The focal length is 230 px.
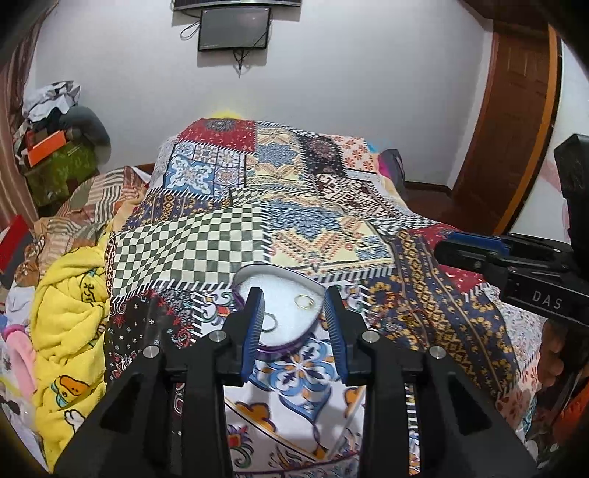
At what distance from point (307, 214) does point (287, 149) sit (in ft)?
1.320

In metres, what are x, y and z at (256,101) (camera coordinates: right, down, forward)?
(-0.241, -0.844, 1.210)

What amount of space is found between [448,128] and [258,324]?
221.3 cm

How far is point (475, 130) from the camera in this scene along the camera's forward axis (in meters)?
1.401

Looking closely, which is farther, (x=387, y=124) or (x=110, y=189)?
(x=387, y=124)

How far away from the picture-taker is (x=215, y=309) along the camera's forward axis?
22.6cm

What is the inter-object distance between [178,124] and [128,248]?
126.0cm

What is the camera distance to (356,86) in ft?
4.011

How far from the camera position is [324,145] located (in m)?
0.714

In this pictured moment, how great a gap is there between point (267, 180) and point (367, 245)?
0.353 m

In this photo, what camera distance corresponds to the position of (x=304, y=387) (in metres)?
0.173

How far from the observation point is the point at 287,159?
655 millimetres

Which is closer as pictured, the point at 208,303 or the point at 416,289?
the point at 208,303

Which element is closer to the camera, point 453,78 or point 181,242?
point 181,242

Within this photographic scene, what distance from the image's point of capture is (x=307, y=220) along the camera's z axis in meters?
0.330

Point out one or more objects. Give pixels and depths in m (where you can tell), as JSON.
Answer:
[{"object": "yellow blanket", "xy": [70, 316]}, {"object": "gold ring", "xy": [304, 302]}, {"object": "heart-shaped jewelry box", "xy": [280, 283], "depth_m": 0.247}, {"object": "patchwork bedspread", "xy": [295, 206], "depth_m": 0.364}, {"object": "wooden door", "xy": [515, 121]}]

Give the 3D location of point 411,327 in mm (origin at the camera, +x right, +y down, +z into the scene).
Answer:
(145, 113, 240)

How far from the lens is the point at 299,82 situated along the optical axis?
1.167m
